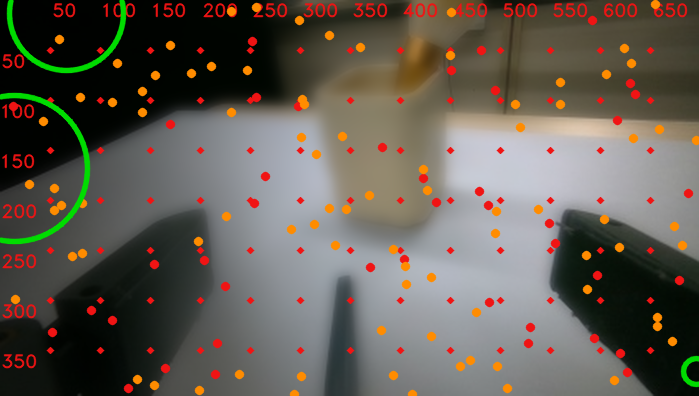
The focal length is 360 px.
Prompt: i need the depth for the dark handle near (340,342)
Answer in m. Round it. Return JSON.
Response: {"estimate_m": 0.20}

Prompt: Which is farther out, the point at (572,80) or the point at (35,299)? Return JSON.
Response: {"estimate": "point at (572,80)"}

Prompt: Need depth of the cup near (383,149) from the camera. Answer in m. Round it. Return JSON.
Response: {"estimate_m": 0.25}

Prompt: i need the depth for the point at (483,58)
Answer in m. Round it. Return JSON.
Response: {"estimate_m": 1.39}

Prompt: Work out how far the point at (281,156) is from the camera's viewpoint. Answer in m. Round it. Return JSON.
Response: {"estimate_m": 0.44}

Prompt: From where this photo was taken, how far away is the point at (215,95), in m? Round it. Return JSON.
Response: {"estimate_m": 1.31}

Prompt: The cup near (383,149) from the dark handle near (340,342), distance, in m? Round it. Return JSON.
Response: {"estimate_m": 0.13}

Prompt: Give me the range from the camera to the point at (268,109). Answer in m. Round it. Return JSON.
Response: {"estimate_m": 0.68}

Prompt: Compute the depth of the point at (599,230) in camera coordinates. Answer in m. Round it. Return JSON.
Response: {"estimate_m": 0.07}

